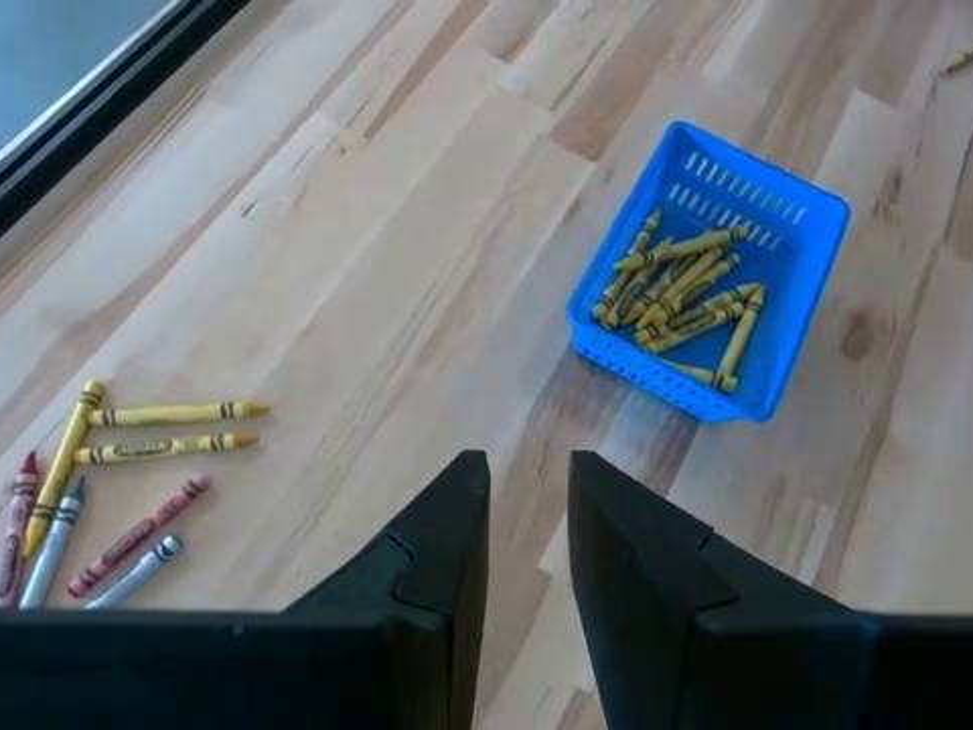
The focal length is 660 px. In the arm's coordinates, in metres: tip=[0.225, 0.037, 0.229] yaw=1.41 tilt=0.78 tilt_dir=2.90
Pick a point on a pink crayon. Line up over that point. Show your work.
Pink crayon: pixel (146, 528)
Where the gripper would land: (457, 608)
Error right in the image ~ -0.157 m
Error up in the image ~ 0.036 m
Image right, in the arm's axes = (cos(yaw), sin(yaw)) = (cos(1.41), sin(1.41)) = (0.160, 0.987)
Image up, in the arm's axes = (-sin(yaw), cos(yaw)) = (-0.987, 0.160)
Move = error right * image right + error up * image up = -0.157 * (0.160, 0.987) + 0.036 * (-0.987, 0.160) = (-0.061, -0.149) m
Target = tip + move = (0.225, 0.037) + (-0.061, -0.149) = (0.164, -0.112) m
Distance to move = sqrt((-0.061)**2 + (-0.149)**2) = 0.161 m
Lined up already (within 0.02 m)? 0.161 >= 0.02, so no
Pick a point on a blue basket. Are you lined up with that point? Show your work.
Blue basket: pixel (714, 189)
Where the gripper would land: (457, 608)
Error right in the image ~ 0.154 m
Error up in the image ~ 0.239 m
Image right, in the arm's axes = (cos(yaw), sin(yaw)) = (cos(1.41), sin(1.41)) = (0.160, 0.987)
Image up, in the arm's axes = (-sin(yaw), cos(yaw)) = (-0.987, 0.160)
Move = error right * image right + error up * image up = 0.154 * (0.160, 0.987) + 0.239 * (-0.987, 0.160) = (-0.211, 0.190) m
Target = tip + move = (0.225, 0.037) + (-0.211, 0.190) = (0.014, 0.227) m
Distance to move = sqrt((-0.211)**2 + 0.190**2) = 0.284 m
Lined up (within 0.02 m)? 0.284 >= 0.02, so no
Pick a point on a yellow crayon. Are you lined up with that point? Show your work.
Yellow crayon: pixel (92, 394)
Where the gripper would land: (457, 608)
Error right in the image ~ -0.196 m
Error up in the image ~ 0.106 m
Image right, in the arm's axes = (cos(yaw), sin(yaw)) = (cos(1.41), sin(1.41)) = (0.160, 0.987)
Image up, in the arm's axes = (-sin(yaw), cos(yaw)) = (-0.987, 0.160)
Move = error right * image right + error up * image up = -0.196 * (0.160, 0.987) + 0.106 * (-0.987, 0.160) = (-0.136, -0.176) m
Target = tip + move = (0.225, 0.037) + (-0.136, -0.176) = (0.089, -0.139) m
Distance to move = sqrt((-0.136)**2 + (-0.176)**2) = 0.222 m
Lined up (within 0.02 m)? 0.222 >= 0.02, so no
